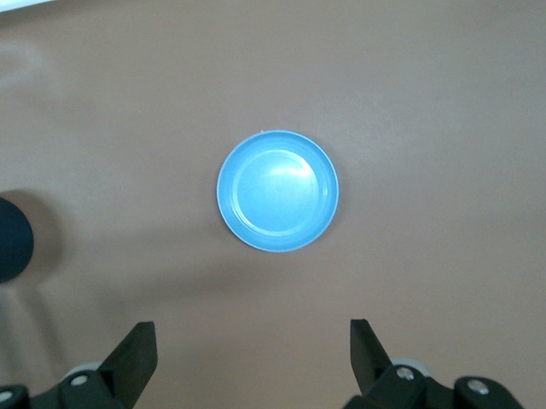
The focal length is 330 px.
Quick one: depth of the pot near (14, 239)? about 52.8 cm
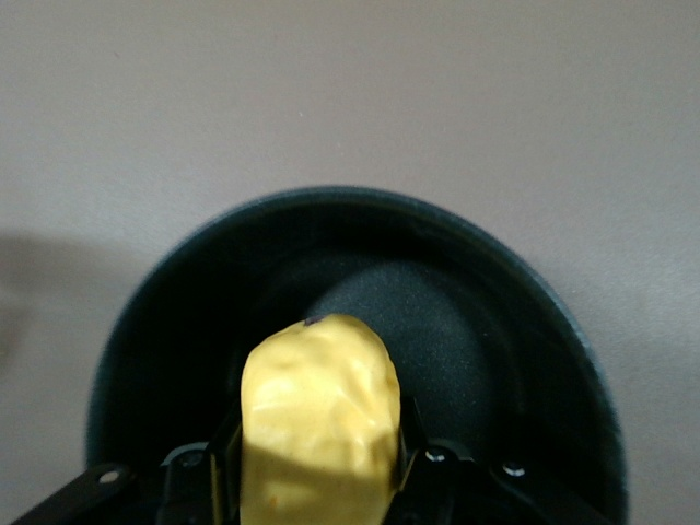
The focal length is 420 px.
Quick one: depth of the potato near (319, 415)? about 12.8 cm
